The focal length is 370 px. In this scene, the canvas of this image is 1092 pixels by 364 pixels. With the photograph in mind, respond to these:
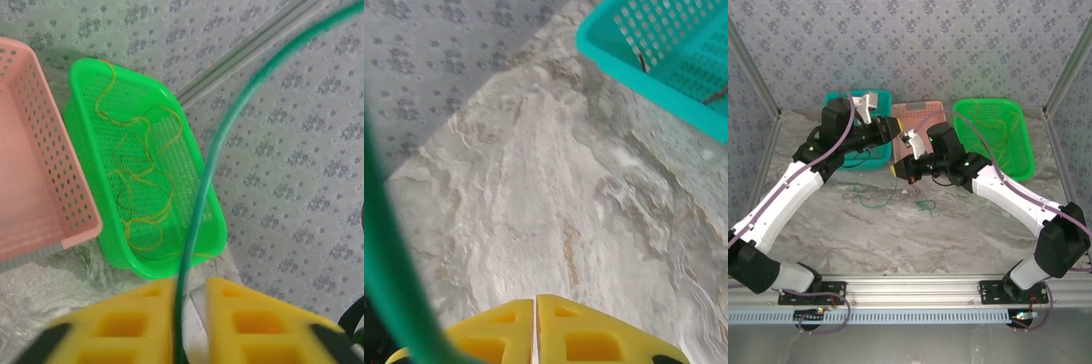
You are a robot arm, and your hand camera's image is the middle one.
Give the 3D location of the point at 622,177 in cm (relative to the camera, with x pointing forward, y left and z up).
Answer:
(39.0, -7.9, 0.5)

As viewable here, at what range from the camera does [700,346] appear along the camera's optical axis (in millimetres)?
289

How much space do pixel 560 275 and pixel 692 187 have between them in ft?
0.500

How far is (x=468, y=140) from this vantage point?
551 mm

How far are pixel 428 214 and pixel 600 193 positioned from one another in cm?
25.9

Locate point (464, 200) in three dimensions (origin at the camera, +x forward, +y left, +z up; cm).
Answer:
(49.6, 11.0, -2.4)

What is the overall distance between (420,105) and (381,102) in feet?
0.214

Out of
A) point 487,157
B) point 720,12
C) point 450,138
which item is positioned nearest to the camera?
point 720,12

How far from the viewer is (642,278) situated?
33.3 centimetres

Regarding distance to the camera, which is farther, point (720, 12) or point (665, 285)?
point (720, 12)

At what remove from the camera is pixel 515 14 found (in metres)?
0.625

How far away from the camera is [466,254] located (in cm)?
45.1

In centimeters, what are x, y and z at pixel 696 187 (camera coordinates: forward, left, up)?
(34.5, -13.8, -0.5)

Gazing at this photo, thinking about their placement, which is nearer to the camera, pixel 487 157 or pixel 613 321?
pixel 613 321

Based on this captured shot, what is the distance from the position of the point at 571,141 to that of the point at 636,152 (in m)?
0.085

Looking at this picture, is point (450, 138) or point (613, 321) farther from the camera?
point (450, 138)

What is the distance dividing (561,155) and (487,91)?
0.691 ft

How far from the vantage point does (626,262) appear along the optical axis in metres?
0.347

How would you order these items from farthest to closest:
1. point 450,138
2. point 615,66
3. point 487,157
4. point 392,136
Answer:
point 392,136 → point 450,138 → point 487,157 → point 615,66

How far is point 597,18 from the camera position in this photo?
35.8 centimetres

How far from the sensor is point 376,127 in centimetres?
61.9

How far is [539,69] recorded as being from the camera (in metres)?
0.541

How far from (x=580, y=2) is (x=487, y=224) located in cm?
36.9
